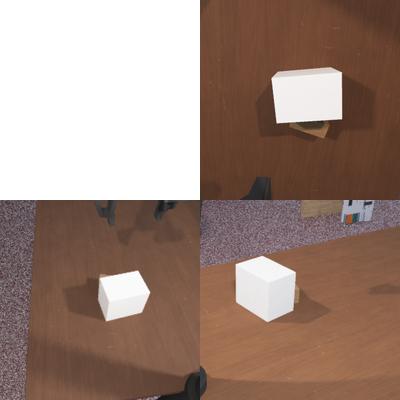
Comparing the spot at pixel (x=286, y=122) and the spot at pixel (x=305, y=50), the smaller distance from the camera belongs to the spot at pixel (x=286, y=122).
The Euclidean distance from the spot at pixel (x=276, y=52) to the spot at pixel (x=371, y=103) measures 217 millimetres.
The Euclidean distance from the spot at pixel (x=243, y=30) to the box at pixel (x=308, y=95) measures 182 millimetres.
